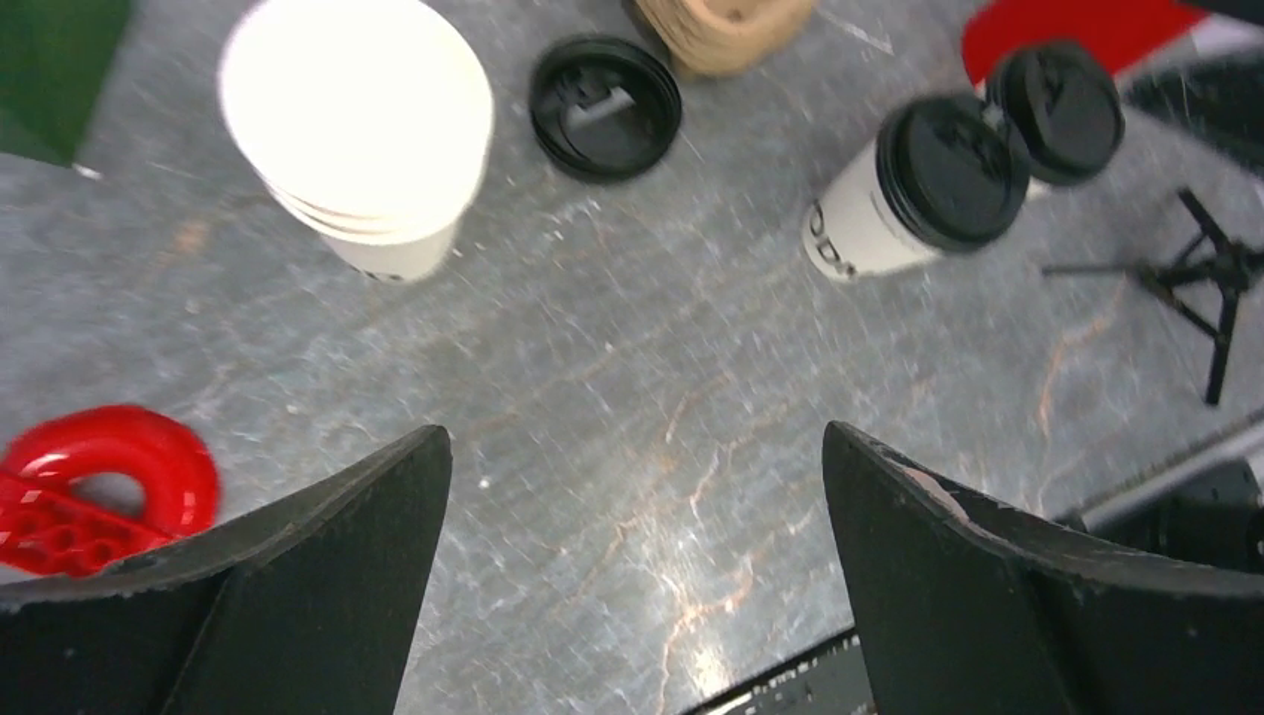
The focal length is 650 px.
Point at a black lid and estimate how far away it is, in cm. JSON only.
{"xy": [602, 88], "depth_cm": 39.7}
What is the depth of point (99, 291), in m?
0.320
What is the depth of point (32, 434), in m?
0.296
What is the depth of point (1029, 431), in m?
0.469
